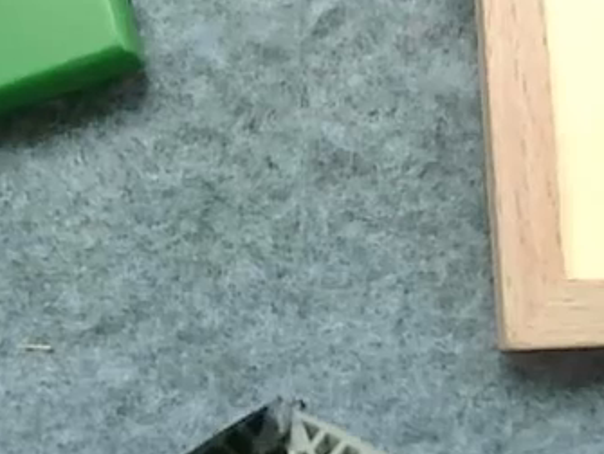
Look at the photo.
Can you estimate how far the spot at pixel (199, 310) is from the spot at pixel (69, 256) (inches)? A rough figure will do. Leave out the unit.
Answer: 1
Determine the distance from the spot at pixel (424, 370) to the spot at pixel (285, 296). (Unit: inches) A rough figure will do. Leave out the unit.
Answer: 1
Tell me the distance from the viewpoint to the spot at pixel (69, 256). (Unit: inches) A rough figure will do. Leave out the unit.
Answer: 6
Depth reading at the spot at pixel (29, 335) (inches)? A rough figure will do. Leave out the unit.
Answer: 6
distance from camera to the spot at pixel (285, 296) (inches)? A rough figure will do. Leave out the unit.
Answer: 5
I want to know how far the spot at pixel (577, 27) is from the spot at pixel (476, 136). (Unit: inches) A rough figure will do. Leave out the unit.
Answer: 1
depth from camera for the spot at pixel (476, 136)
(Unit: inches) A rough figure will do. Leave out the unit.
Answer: 5
